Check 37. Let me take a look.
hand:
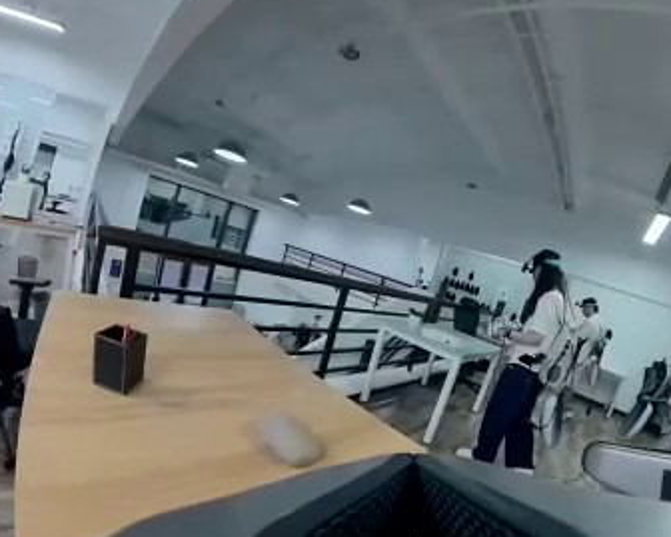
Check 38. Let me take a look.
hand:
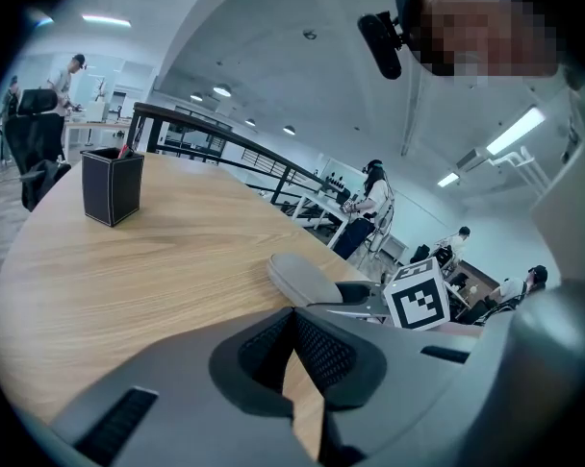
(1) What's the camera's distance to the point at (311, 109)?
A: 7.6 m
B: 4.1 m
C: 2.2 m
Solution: B: 4.1 m
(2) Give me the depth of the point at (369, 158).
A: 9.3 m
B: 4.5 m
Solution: B: 4.5 m
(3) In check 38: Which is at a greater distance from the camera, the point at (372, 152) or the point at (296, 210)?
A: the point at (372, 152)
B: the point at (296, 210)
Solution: A: the point at (372, 152)
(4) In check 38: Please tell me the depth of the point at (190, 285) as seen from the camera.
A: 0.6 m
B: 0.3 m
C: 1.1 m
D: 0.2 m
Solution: D: 0.2 m
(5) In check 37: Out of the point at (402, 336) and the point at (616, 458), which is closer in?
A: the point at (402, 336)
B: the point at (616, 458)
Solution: B: the point at (616, 458)
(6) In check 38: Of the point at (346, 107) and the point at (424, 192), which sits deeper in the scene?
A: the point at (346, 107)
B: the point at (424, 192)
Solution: B: the point at (424, 192)
